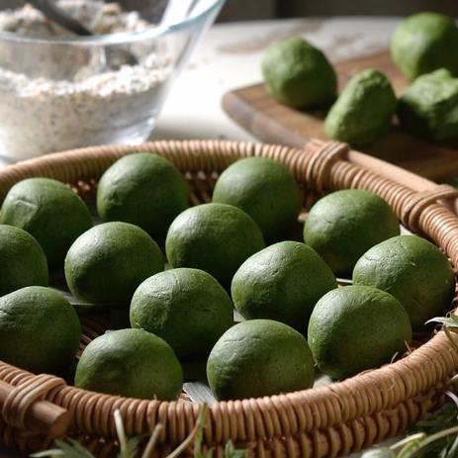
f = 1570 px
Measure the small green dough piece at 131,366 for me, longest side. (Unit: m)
0.048
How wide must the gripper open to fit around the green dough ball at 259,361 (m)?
0.049
